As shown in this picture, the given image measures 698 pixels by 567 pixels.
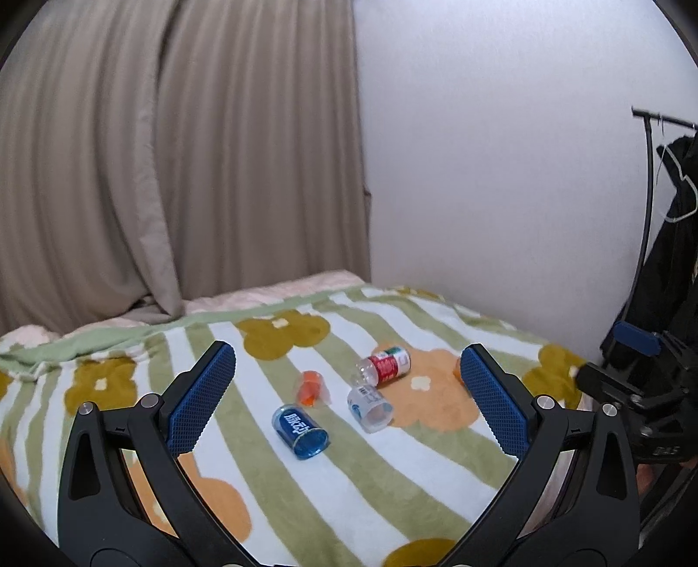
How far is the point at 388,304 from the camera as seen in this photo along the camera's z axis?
0.827m

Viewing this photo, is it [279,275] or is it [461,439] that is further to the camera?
[279,275]

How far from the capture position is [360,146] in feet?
4.080

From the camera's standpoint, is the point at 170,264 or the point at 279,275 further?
the point at 279,275

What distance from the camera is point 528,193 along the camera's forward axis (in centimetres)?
66.0

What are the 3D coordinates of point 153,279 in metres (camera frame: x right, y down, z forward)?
(-0.672, 0.029, 0.749)

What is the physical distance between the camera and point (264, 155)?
3.559 ft

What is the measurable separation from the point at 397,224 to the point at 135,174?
1.080 metres

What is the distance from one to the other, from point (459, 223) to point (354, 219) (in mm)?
555

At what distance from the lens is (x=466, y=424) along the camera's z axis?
407 mm

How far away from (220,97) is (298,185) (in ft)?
1.889

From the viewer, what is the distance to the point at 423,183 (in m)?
0.998

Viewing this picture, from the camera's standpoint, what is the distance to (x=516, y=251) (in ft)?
2.406

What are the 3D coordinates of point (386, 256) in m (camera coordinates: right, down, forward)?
(0.180, -0.067, 1.257)

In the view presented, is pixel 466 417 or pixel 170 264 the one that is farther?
pixel 170 264

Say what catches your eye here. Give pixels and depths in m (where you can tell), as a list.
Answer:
- blue cup [300, 431]: 0.365 m
- clear cup [370, 408]
- small orange cup [311, 387]: 0.527 m
- coat rack [650, 196]
- white wall [501, 174]: 0.723 m

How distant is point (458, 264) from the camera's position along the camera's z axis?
0.938 m

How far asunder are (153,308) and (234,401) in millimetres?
596
